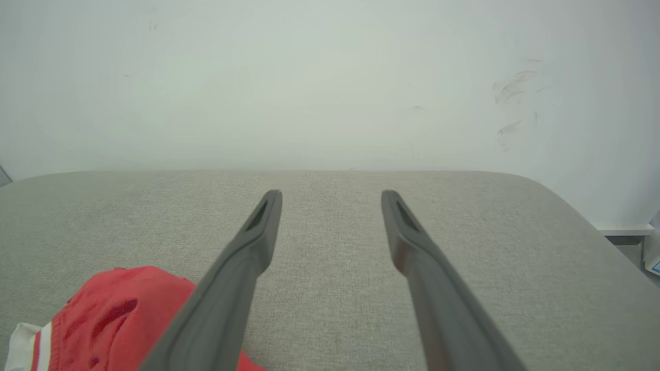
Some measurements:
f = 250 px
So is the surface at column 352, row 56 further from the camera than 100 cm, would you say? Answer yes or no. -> no
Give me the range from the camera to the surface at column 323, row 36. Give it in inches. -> 19
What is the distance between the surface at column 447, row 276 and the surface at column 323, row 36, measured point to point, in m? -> 0.53
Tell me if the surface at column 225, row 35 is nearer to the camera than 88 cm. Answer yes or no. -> yes
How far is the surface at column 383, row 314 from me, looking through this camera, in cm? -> 23
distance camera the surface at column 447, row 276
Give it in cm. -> 7
